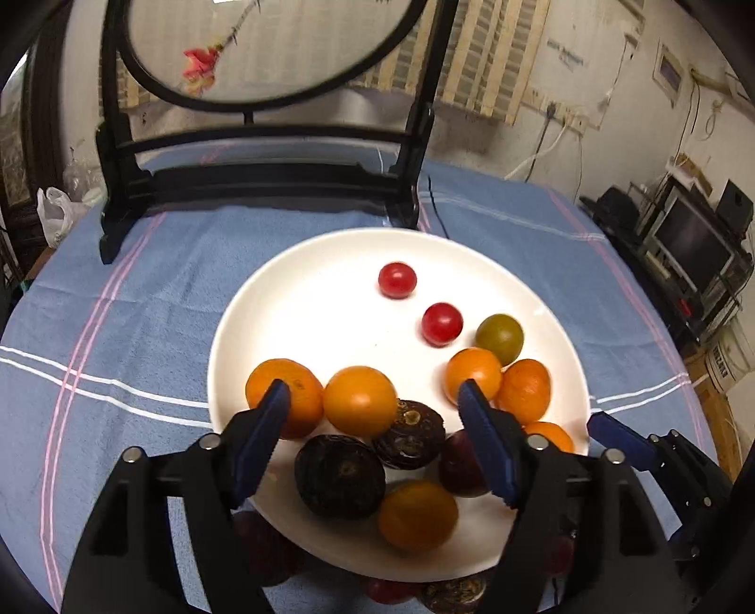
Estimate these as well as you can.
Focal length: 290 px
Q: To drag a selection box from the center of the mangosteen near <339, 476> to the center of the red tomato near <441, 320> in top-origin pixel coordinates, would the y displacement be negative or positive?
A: negative
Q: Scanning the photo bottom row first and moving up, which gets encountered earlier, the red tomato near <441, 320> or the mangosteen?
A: the mangosteen
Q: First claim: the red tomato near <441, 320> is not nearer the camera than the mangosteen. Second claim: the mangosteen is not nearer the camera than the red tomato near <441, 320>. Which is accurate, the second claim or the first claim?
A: the first claim
